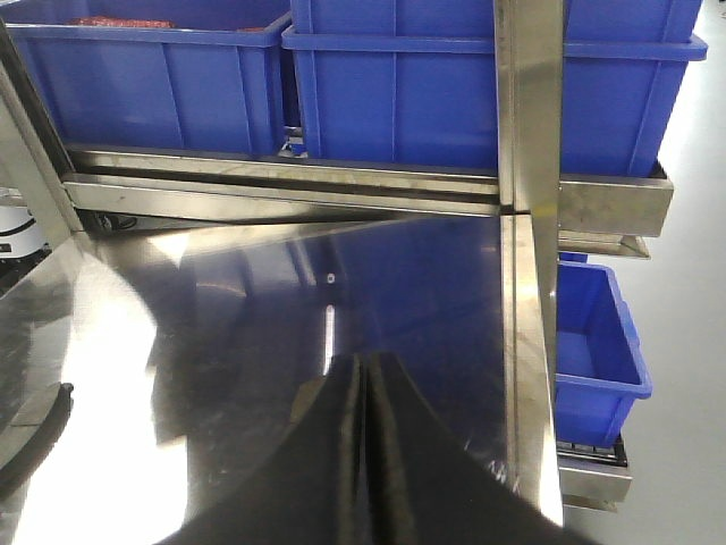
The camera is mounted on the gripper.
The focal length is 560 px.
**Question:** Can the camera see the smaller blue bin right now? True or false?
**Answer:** true

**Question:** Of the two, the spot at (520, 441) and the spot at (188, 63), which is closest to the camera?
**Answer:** the spot at (520, 441)

